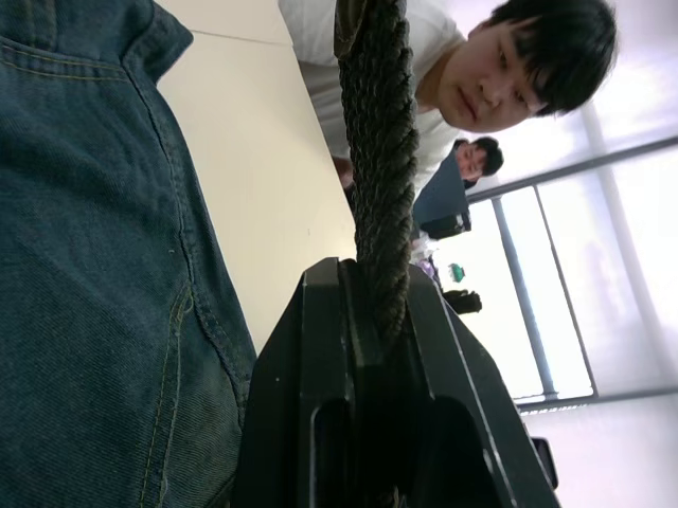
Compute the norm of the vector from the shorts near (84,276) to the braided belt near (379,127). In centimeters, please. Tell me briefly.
Around 15.6 cm, point to point.

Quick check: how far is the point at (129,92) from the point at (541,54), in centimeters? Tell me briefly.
About 53.7 cm.

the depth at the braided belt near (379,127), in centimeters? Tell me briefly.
Depth: 6.8 cm.

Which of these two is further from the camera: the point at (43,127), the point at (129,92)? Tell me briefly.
The point at (129,92) is the more distant one.

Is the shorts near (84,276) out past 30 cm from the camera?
no

